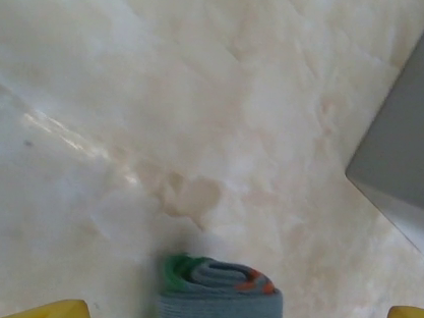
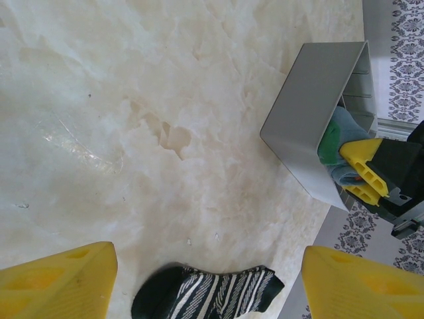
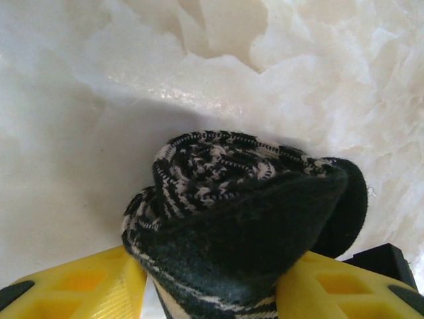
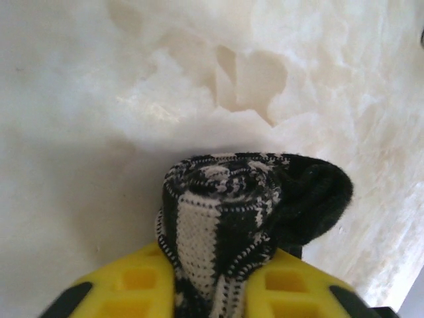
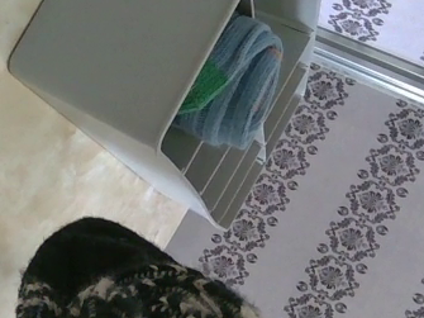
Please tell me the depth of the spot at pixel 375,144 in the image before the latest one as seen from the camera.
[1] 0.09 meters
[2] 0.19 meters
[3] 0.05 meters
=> [2]
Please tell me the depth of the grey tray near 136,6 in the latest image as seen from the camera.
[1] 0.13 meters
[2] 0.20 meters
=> [2]
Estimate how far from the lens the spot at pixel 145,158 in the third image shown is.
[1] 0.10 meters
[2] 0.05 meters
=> [1]
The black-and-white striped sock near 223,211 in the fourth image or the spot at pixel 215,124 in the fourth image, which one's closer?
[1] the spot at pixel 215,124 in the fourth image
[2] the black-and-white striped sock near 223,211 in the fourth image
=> [2]
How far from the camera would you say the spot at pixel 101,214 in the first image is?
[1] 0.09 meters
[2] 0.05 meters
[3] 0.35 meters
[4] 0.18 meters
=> [4]
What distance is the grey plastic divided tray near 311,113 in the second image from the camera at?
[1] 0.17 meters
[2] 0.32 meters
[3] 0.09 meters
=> [2]
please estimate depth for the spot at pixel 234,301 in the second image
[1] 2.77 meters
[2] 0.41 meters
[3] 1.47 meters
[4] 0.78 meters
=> [2]
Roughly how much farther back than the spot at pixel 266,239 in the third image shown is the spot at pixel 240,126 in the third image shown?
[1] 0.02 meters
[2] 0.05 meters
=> [2]
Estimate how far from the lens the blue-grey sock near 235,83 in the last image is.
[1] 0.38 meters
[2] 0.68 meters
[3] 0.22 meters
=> [3]
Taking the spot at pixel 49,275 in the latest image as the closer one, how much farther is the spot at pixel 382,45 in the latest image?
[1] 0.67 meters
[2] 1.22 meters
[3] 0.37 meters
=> [1]
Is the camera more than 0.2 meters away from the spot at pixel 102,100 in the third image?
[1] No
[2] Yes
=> [1]
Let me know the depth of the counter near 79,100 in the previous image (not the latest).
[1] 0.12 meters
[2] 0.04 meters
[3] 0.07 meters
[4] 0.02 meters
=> [3]
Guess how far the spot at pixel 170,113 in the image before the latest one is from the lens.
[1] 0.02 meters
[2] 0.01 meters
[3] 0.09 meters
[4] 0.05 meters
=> [3]
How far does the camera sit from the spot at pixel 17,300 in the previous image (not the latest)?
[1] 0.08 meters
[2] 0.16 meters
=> [1]
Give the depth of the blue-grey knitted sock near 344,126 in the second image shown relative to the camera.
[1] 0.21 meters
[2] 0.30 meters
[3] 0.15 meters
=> [2]
